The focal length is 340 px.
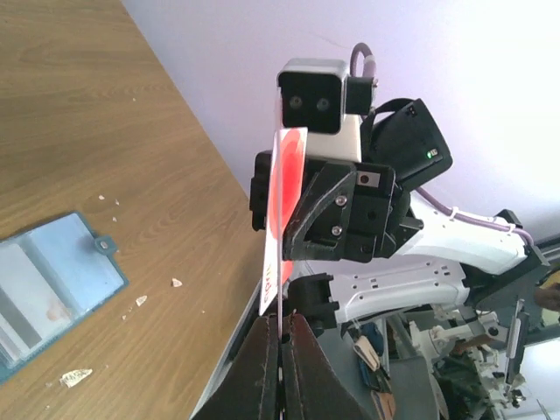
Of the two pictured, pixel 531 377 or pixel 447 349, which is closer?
pixel 447 349

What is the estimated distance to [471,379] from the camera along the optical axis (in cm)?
364.2

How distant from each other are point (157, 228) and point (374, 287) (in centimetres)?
32.9

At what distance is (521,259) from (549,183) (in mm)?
351

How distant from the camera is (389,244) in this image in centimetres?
34.2

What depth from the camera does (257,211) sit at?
26.6 centimetres

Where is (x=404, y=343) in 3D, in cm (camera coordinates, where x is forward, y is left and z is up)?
(136.4, -50.3, -51.9)

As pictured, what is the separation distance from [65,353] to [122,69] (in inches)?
18.24

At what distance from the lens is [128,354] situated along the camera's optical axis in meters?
0.371

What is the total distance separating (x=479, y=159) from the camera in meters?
0.677

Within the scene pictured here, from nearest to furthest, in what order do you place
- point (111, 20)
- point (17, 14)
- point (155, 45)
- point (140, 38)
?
point (17, 14) < point (111, 20) < point (140, 38) < point (155, 45)

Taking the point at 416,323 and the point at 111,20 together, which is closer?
the point at 111,20

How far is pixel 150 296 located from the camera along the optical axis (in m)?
0.429

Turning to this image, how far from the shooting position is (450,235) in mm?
397

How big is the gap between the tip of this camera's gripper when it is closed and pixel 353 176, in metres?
0.148

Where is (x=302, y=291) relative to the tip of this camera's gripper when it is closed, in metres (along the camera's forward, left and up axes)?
(0.434, -0.036, -0.086)

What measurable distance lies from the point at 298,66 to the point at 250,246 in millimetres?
512

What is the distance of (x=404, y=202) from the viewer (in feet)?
1.083

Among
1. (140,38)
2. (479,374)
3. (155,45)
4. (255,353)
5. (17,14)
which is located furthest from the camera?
(479,374)

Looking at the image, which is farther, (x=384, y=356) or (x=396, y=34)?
(x=384, y=356)

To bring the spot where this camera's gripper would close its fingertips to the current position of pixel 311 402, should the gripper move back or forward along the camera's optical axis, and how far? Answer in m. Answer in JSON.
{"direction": "back", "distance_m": 0.041}

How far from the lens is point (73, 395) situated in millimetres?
309

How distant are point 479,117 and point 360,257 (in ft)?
1.835

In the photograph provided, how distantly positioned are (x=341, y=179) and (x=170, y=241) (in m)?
0.357

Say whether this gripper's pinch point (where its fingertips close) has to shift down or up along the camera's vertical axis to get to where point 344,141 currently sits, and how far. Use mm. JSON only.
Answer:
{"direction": "up", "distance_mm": 84}

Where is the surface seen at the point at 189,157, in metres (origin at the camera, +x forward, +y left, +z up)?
(0.642, 0.167, 0.106)

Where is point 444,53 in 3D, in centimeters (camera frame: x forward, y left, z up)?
(61.5, -30.0, 28.9)
